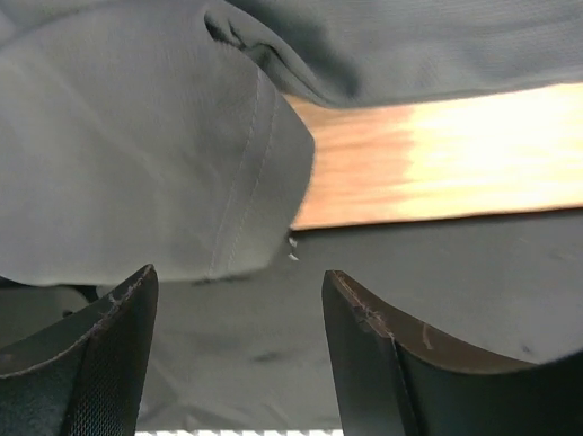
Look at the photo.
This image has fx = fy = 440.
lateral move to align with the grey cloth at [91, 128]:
left by 54 millimetres
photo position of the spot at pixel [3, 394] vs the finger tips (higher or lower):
lower
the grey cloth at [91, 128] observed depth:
159 millimetres
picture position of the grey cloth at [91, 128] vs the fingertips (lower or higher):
higher
